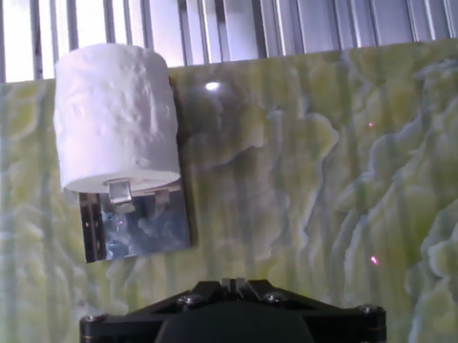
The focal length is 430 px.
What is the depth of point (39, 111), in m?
0.450
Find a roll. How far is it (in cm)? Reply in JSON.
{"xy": [114, 109], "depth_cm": 33.3}
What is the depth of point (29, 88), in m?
0.454
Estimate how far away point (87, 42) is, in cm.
46.3
